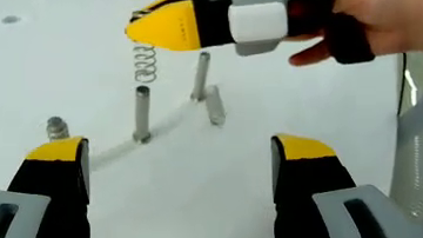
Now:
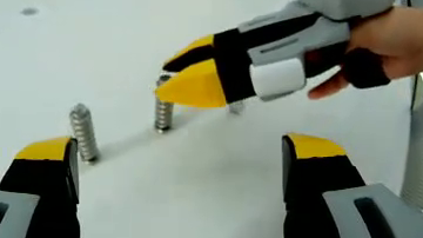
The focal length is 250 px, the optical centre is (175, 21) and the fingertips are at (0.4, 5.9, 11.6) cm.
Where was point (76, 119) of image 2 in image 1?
[54, 132]
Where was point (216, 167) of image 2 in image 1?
[202, 176]
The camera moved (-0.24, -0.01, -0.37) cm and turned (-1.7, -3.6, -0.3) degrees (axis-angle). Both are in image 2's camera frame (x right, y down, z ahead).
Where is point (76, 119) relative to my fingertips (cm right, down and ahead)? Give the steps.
Same point in image 1: (54, 132)
Lens distortion: too large to triangulate
Estimated depth ≈ 15.0 cm
Right of the camera ≈ -6.7 cm
Down from the camera ≈ 6.6 cm
Offset = (right, down, depth) - fingertips = (-6.7, 6.6, 15.0) - (0.4, 5.9, 11.6) = (-7.1, 0.7, 3.4) cm
Between the fingers? no
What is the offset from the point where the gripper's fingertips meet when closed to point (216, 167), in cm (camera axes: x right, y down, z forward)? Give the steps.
Same point in image 1: (202, 176)
Lens distortion: too large to triangulate
Estimated depth ≈ 17.9 cm
Right of the camera ≈ 3.4 cm
Down from the camera ≈ 12.0 cm
Offset = (right, down, depth) - fingertips = (3.4, 12.0, 17.9) - (0.4, 5.9, 11.6) = (3.0, 6.1, 6.3) cm
Between the fingers? no
